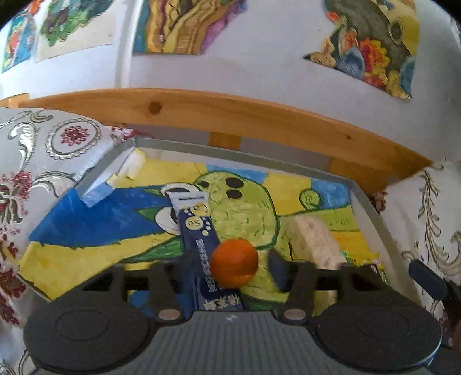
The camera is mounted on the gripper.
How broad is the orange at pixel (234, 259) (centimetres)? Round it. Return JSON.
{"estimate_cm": 3}
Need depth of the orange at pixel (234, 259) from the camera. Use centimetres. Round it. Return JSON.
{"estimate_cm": 13}
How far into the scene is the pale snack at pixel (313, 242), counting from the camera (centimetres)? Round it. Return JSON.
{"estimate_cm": 18}
